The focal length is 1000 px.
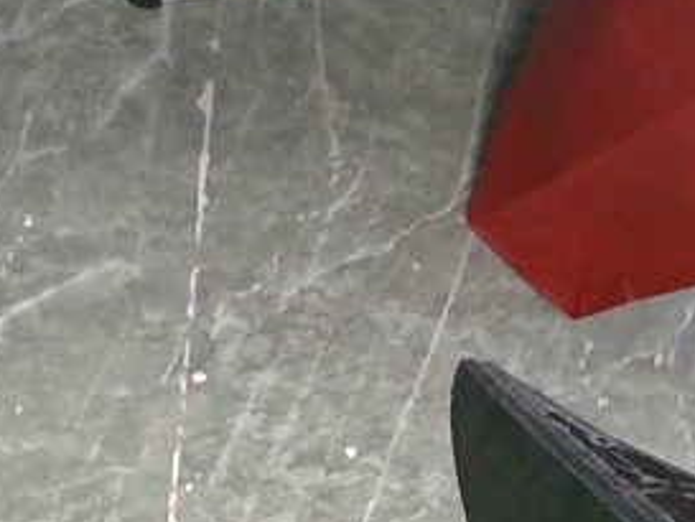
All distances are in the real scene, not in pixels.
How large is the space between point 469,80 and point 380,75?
3.21 inches

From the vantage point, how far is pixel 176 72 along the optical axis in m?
0.58

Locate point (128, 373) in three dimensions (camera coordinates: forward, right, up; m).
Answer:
(0.531, -0.119, -0.061)

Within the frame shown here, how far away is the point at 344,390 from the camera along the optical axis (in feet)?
2.02

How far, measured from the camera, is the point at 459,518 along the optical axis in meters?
0.65

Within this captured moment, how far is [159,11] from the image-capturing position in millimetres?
577

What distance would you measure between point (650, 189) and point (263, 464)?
11.10 inches

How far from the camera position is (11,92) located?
0.52m

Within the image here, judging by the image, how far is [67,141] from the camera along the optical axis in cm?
53.0

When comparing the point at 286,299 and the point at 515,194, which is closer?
the point at 286,299

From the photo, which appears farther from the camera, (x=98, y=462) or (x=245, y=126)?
(x=245, y=126)

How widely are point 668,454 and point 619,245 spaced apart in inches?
8.35

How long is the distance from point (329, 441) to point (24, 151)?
0.25 meters

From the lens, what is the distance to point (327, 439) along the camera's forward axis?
1.972 ft

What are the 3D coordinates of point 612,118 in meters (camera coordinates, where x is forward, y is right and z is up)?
(0.612, 0.155, 0.084)

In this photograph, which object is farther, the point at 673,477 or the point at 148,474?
the point at 148,474

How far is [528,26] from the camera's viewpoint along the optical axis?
769 mm

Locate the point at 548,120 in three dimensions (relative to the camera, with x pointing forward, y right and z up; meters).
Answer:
(0.654, 0.126, 0.089)

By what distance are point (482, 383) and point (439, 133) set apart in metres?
0.57

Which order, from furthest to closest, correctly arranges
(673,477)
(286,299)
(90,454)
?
(286,299)
(90,454)
(673,477)

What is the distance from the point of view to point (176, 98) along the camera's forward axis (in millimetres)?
576

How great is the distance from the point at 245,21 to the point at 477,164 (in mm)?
199

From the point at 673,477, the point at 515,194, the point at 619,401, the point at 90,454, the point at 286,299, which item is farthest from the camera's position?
the point at 619,401
